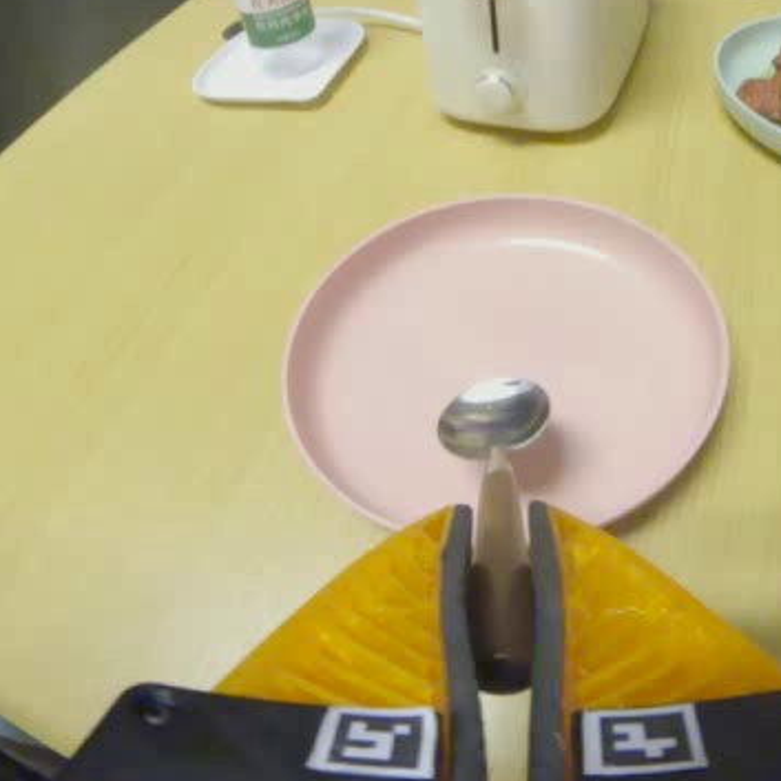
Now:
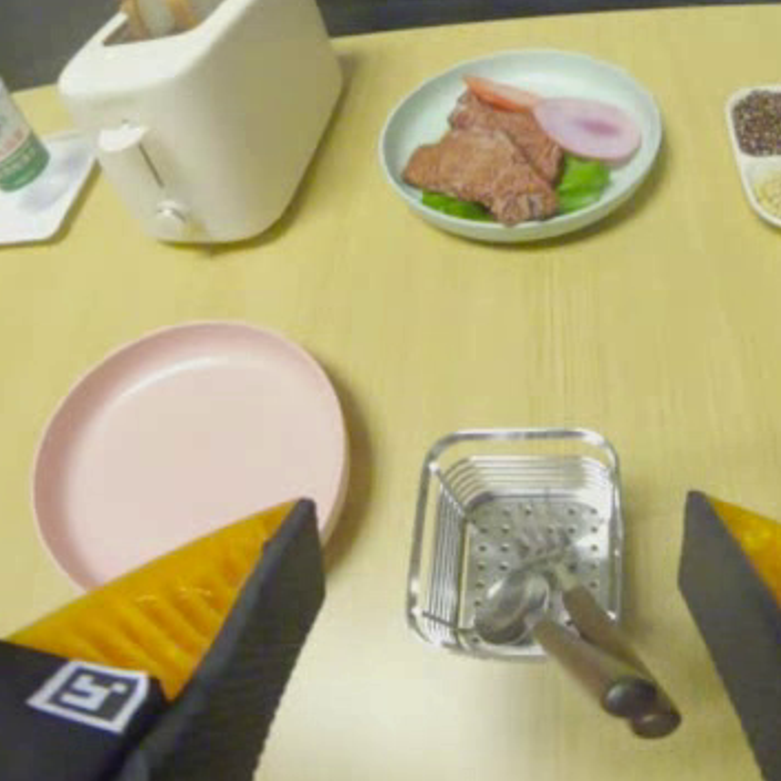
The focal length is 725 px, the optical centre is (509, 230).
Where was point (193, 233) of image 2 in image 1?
[510, 112]
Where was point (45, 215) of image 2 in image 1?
[301, 80]
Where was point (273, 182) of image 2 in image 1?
[603, 78]
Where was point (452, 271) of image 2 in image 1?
out of view
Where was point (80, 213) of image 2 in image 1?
[345, 83]
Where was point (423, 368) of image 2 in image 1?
[773, 285]
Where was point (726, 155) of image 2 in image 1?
out of view
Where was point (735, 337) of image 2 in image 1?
out of view
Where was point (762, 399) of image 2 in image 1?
out of view
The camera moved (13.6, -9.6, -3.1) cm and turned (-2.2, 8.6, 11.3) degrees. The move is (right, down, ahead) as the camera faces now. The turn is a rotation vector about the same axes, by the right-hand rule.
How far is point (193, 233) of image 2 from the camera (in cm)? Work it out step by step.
In image 1: (510, 112)
Lens distortion: too large to triangulate
Depth by eye ≈ 48.8 cm
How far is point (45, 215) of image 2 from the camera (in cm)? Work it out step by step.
In image 1: (301, 80)
Lens distortion: too large to triangulate
Depth by eye ≈ 54.9 cm
